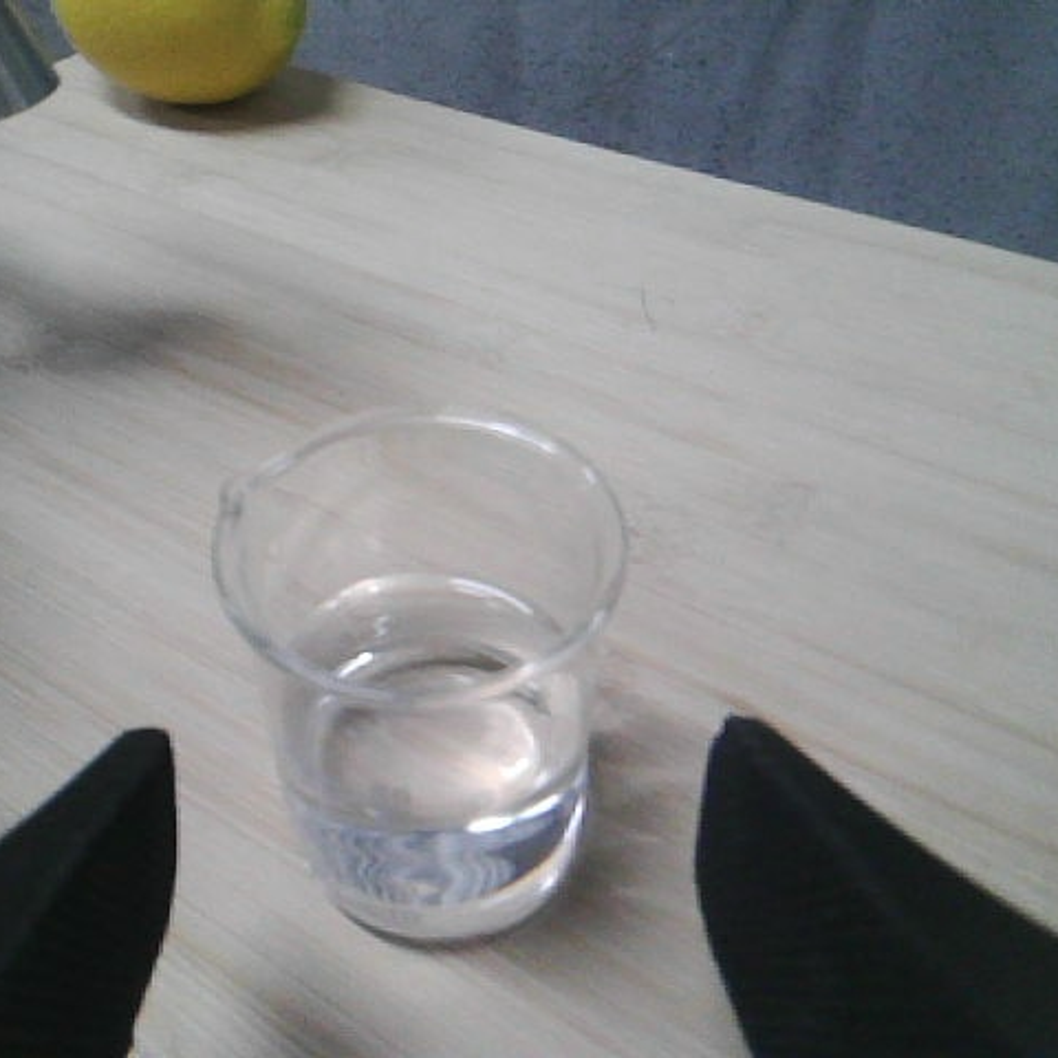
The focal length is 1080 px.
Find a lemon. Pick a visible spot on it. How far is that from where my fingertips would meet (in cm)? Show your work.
Where the fingertips would meet: pixel (459, 798), depth ≈ 11.7 cm
Lemon: pixel (168, 49), depth ≈ 32.7 cm
Ahead = object depth − fingertip depth = 32.7 − 11.7 = 21.0 cm
Right of the fingertips ≈ -8.6 cm
Down from the fingertips ≈ -16.9 cm
Distance = √(ahead² + right² + down²) = √(21.0² + (-8.6)² + (-16.9)²) = 28.3 cm
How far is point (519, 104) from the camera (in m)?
0.468
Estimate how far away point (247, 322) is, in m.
0.269
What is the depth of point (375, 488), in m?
0.159
